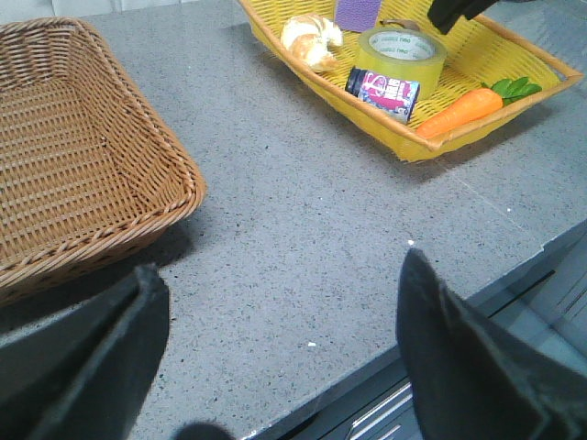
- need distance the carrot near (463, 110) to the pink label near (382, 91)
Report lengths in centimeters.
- Just about 9 cm.
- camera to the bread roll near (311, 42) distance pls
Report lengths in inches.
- It's roughly 22 in from the lens.
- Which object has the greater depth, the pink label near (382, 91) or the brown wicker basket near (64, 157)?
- That would be the pink label.
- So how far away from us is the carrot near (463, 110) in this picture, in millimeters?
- Depth: 493 mm.
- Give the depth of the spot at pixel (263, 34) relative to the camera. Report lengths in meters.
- Maybe 0.55 m.
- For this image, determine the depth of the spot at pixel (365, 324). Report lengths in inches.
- About 13 in from the camera.
